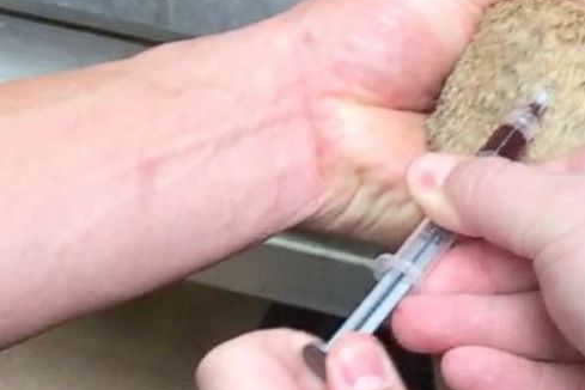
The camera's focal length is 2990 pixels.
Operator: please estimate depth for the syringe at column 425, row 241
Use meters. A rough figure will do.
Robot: About 0.92 meters.
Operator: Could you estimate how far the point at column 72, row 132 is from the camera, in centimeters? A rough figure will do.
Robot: 96 centimeters, roughly.
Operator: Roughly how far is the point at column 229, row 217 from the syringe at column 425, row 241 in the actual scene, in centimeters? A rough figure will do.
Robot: roughly 9 centimeters
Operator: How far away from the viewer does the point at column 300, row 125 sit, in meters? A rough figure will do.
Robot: Its depth is about 1.00 meters.
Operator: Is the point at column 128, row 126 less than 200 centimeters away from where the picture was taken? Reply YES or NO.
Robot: YES
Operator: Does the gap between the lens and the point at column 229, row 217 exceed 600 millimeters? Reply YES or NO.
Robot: YES
